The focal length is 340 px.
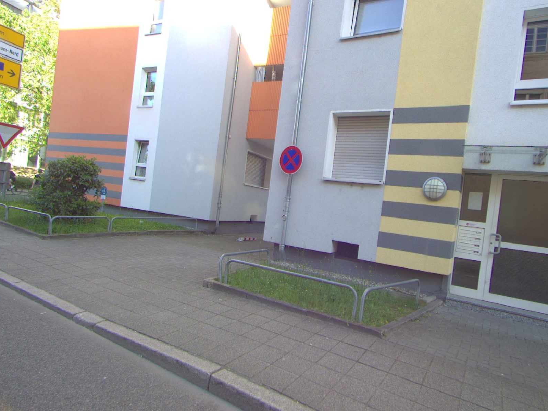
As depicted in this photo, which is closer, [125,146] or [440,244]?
[440,244]

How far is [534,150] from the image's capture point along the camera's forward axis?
501 cm

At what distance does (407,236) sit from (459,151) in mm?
1632

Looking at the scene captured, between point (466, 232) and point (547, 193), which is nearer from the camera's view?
point (466, 232)

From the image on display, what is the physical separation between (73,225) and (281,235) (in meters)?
5.88

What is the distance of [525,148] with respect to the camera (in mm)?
5073

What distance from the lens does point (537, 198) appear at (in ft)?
21.5

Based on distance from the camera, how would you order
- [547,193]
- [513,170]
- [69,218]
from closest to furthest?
[513,170] → [547,193] → [69,218]

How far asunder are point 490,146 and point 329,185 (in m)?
2.85

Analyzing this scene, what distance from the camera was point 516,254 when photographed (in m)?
5.36

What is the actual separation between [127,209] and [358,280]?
11.1 m

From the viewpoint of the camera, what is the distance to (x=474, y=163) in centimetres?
546

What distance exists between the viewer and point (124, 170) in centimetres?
1411

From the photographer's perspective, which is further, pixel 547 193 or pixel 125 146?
pixel 125 146

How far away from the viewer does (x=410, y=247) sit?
5861 millimetres

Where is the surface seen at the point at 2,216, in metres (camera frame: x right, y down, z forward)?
(-7.64, 0.30, 10.00)

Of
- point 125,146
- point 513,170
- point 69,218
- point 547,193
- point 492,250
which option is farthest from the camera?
point 125,146

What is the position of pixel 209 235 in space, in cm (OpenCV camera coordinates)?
(-229, 104, 1223)

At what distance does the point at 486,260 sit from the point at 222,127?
9154mm

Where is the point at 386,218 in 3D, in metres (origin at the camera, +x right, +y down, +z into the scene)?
(2.08, 0.23, 6.15)

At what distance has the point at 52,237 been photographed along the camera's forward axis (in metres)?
8.26

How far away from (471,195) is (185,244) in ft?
23.1

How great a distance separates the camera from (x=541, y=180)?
5.24 meters
